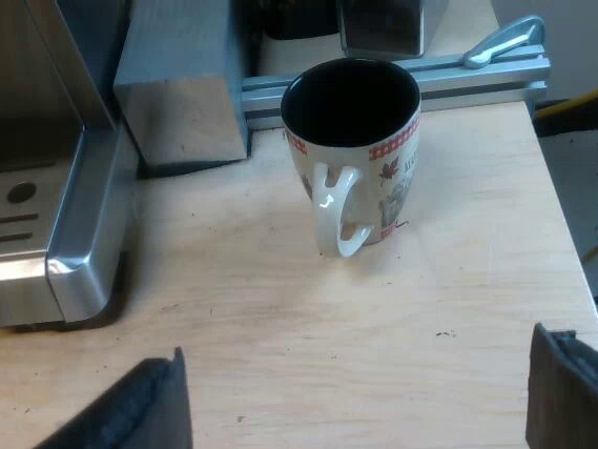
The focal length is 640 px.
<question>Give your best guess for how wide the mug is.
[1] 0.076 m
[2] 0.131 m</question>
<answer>[1]</answer>
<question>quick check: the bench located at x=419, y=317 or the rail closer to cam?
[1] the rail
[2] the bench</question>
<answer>[2]</answer>
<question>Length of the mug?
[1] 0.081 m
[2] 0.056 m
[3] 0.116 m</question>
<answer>[3]</answer>
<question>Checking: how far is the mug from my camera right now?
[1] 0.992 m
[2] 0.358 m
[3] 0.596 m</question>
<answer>[2]</answer>
